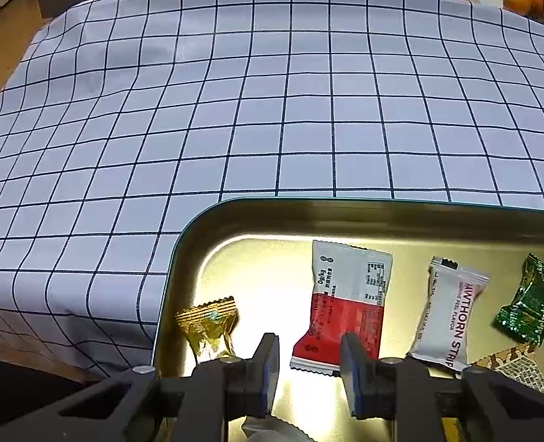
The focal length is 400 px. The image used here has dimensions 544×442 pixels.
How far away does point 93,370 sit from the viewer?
0.29 meters

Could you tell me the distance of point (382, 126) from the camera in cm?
29.6

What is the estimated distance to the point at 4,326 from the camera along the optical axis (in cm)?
27.5

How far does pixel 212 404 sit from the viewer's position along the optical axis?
0.08 metres

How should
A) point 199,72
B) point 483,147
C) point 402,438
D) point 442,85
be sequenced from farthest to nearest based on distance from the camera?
1. point 199,72
2. point 442,85
3. point 483,147
4. point 402,438

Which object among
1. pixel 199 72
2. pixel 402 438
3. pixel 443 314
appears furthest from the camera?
pixel 199 72

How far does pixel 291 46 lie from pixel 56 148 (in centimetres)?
24.9

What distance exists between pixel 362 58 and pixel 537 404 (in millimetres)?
346

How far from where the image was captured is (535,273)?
0.20 meters

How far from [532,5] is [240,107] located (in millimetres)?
394

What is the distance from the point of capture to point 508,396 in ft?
0.24

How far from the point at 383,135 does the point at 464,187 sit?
0.241ft

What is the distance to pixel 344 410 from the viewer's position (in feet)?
0.59

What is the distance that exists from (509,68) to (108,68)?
1.365 feet

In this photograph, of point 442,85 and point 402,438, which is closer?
point 402,438

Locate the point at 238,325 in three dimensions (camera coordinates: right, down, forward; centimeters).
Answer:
(-1.9, 5.6, 20.9)

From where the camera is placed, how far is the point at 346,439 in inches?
6.77

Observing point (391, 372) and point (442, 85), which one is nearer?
point (391, 372)

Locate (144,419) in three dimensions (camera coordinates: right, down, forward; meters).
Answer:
(-0.029, 0.043, 0.076)

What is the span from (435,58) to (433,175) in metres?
0.16

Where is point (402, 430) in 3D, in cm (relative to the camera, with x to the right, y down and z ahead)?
(2.4, 3.9, 6.4)

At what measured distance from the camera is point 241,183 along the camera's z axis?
0.28 meters

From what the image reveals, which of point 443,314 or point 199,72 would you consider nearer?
point 443,314
